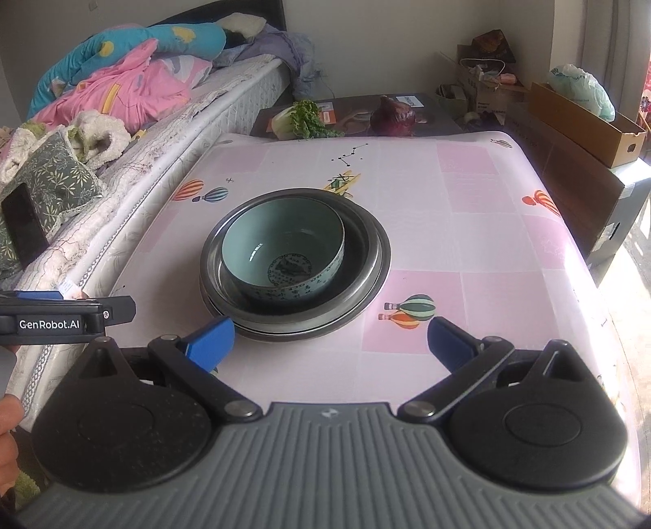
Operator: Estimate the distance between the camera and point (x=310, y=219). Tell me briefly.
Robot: The range from the camera to point (x=310, y=219) is 0.31 m.
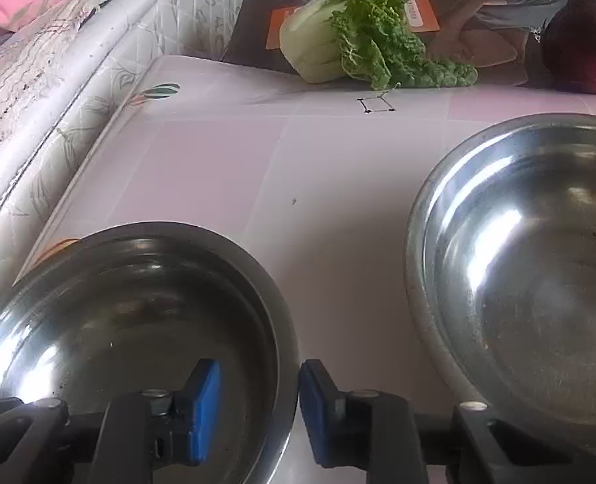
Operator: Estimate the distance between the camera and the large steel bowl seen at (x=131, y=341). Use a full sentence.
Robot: The range from the camera to the large steel bowl seen at (x=131, y=341) is 0.20 m.
